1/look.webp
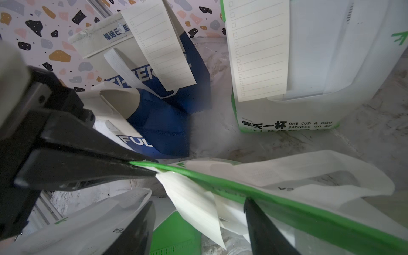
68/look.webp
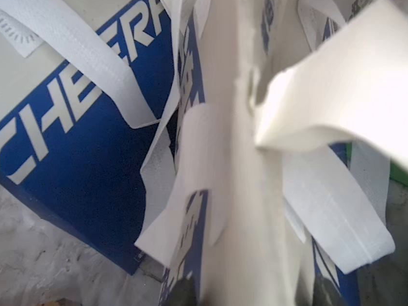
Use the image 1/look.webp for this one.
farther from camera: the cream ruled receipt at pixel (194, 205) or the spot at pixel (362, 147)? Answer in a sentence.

Given the cream ruled receipt at pixel (194, 205) and the spot at pixel (362, 147), the farther one from the lens is the spot at pixel (362, 147).

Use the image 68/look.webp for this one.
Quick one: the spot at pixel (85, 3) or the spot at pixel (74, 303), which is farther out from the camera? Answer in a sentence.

Between the spot at pixel (74, 303) and the spot at pixel (85, 3), the one lying at greater depth is the spot at pixel (74, 303).

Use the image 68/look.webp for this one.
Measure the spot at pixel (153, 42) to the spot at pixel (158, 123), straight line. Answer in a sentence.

The segment joining the spot at pixel (153, 42) and the spot at pixel (158, 123) has a length of 2.1 inches.

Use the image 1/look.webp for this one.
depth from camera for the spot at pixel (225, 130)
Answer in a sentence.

The range from the camera to the spot at pixel (225, 130) is 14.8 inches.

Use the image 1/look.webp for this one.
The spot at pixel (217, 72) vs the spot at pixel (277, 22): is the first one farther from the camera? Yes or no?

yes

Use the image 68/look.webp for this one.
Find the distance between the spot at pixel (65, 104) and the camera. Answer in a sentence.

The estimated depth of the spot at pixel (65, 104) from the camera is 7.6 inches.

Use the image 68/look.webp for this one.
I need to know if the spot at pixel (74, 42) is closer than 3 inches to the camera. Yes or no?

no

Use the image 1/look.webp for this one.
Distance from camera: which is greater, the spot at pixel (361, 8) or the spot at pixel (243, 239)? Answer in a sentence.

In terms of distance to the camera, between the spot at pixel (361, 8) and the spot at pixel (243, 239) the larger belongs to the spot at pixel (243, 239).

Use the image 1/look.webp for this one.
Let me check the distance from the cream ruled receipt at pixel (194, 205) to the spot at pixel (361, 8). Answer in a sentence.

The Euclidean distance from the cream ruled receipt at pixel (194, 205) to the spot at pixel (361, 8) measures 9.5 inches.

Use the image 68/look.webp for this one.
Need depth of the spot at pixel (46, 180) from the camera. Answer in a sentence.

In camera coordinates, the spot at pixel (46, 180) has a depth of 7.9 inches.

